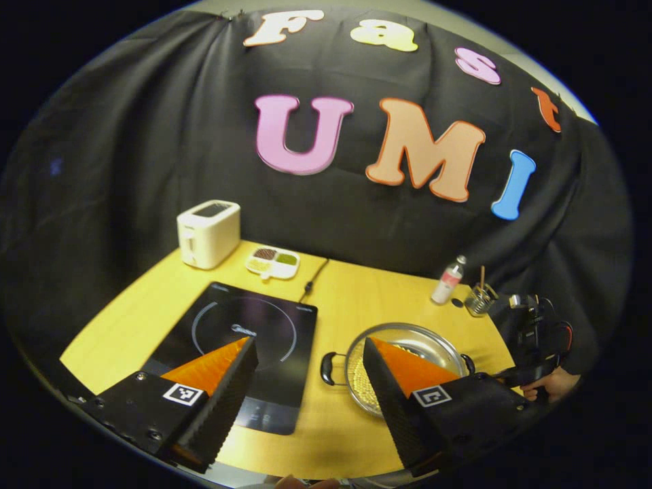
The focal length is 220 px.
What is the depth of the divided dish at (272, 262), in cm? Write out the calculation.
Physical size ≈ 16.5 cm
Opposite edges: (246, 263), (299, 263)
Size in pixels = 299 - 246 = 53 px
Depth = focal length * physical size / size in pixels = 220 * 16.5 / 53 = 68.5 cm
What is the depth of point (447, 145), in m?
0.475
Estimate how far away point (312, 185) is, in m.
0.619
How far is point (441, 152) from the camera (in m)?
0.492
